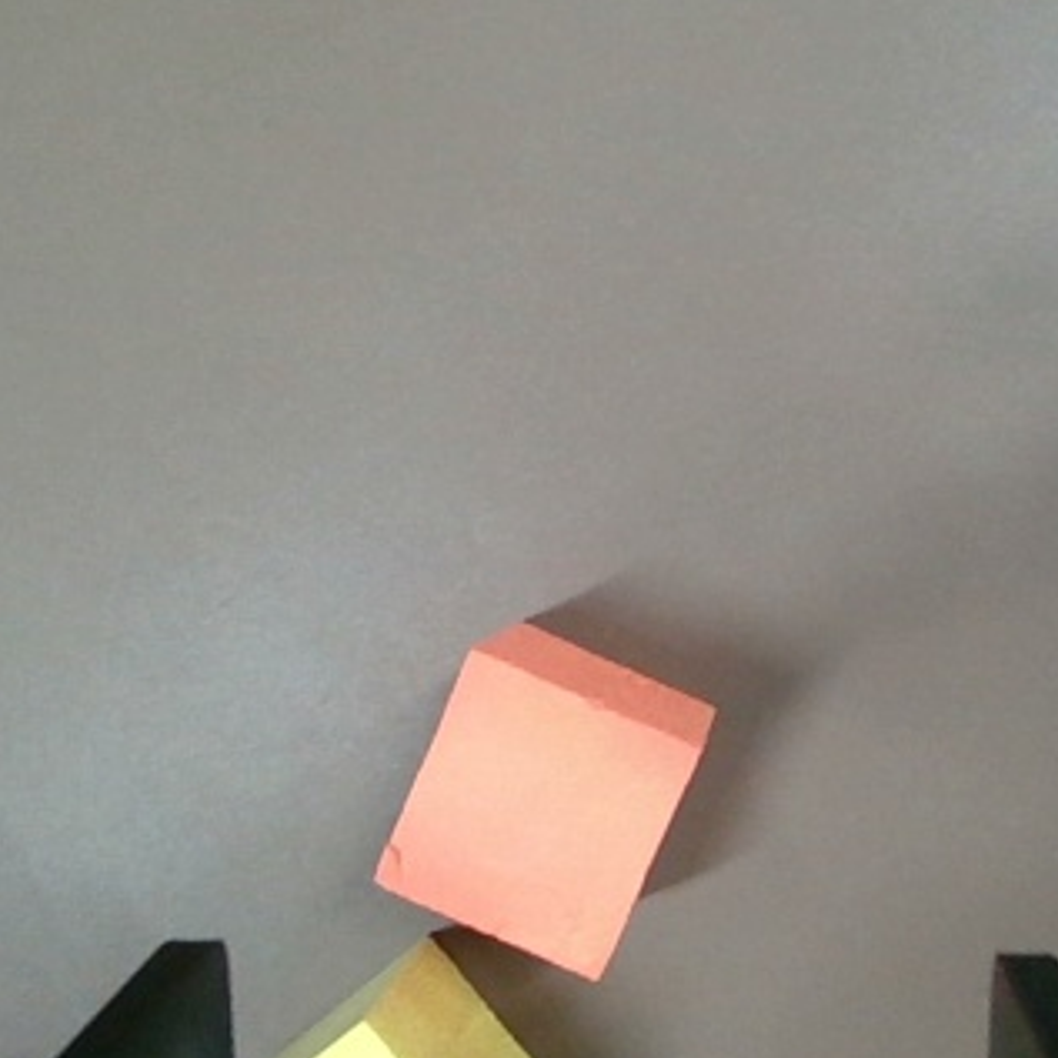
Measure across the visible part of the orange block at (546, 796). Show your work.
Actual span ≈ 5.7 cm
Edges: (432, 745), (654, 844)
Span in pixels = √((654 − 432)² + (844 − 745)²) = 243 px
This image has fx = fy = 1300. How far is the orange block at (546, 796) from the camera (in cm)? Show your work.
Distance = focal length × actual span ÷ span in pixels = 1300 × 5.7 ÷ 243 = 30.5 cm
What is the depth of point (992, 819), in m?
0.355
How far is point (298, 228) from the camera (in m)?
0.360
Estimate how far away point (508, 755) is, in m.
0.302
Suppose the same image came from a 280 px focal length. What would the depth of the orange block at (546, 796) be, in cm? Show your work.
Distance = focal length × actual span ÷ span in pixels = 280 × 5.7 ÷ 243 = 6.6 cm
